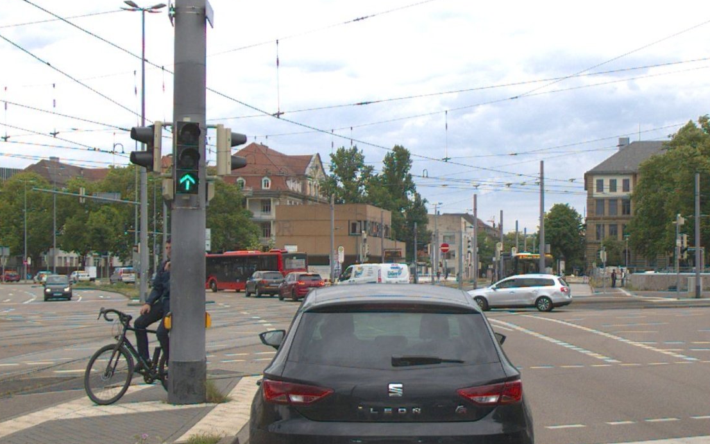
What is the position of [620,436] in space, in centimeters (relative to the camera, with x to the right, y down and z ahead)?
(261, 201, 1000)

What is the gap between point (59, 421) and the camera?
11.1 m

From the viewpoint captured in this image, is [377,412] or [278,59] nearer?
[377,412]

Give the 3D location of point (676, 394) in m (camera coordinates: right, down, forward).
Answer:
(4.40, 2.25, 13.91)

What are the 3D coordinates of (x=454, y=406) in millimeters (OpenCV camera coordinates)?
(544, 960, 5610)

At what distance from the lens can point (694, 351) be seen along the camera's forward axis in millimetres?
22024

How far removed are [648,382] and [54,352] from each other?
12.7 meters

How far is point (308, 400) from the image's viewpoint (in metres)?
5.74

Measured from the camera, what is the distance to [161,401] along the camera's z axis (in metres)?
12.5

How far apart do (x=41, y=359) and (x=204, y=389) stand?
884 cm

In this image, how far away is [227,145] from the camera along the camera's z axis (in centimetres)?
1244

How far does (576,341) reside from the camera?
24.3 m

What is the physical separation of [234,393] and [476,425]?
8.05 meters

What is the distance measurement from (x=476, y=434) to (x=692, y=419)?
648 centimetres

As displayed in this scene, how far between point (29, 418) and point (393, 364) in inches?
273

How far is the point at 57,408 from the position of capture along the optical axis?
481 inches

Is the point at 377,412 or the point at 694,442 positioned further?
the point at 694,442

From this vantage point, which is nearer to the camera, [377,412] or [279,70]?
[377,412]

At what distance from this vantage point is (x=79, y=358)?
20.3 m

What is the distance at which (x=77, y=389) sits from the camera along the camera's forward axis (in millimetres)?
14433

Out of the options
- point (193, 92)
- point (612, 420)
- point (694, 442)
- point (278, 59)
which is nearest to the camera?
point (694, 442)

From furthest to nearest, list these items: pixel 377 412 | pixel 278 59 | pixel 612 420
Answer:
pixel 278 59 → pixel 612 420 → pixel 377 412

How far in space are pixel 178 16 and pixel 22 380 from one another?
6670mm
